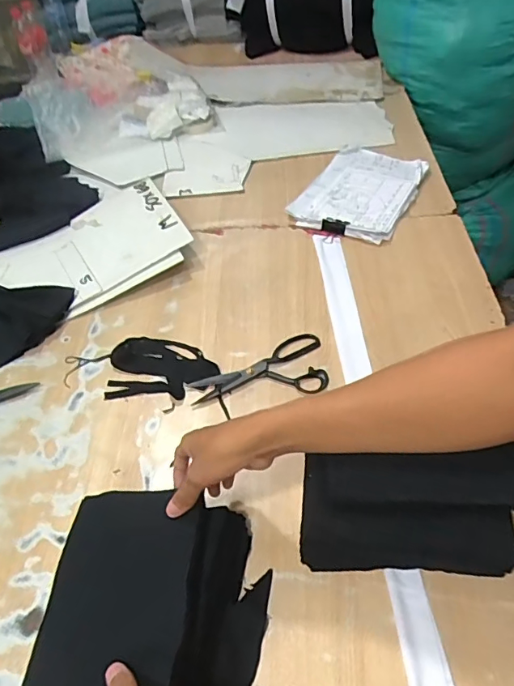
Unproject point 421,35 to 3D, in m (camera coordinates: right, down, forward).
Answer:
(0.425, -0.795, 1.275)

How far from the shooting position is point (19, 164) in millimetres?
1234

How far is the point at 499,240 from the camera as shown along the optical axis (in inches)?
67.02

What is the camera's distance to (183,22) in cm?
180.0

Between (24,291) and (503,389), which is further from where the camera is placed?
(24,291)

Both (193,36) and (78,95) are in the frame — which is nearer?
(78,95)

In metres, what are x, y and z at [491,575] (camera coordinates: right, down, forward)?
(0.264, 0.261, 0.549)

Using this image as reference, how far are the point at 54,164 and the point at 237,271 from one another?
2.053ft

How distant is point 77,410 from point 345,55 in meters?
1.455

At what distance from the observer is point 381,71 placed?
1.443 m

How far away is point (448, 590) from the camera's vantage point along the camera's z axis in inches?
21.42

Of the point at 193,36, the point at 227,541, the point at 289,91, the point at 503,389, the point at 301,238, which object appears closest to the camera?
the point at 503,389

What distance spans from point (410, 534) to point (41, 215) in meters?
0.982

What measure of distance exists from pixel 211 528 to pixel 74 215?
2.531ft

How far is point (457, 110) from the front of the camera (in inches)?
52.30

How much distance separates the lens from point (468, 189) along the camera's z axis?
1594 millimetres

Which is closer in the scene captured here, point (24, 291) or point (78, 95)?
point (24, 291)

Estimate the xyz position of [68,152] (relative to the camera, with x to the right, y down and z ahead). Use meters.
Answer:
(-0.474, -0.478, 1.237)

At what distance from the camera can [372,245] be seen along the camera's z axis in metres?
0.944

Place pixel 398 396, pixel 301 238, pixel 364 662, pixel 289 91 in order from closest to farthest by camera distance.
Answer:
pixel 398 396, pixel 364 662, pixel 301 238, pixel 289 91

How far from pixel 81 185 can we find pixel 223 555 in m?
0.904

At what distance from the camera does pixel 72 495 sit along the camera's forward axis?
664mm

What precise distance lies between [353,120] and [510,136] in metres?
0.472
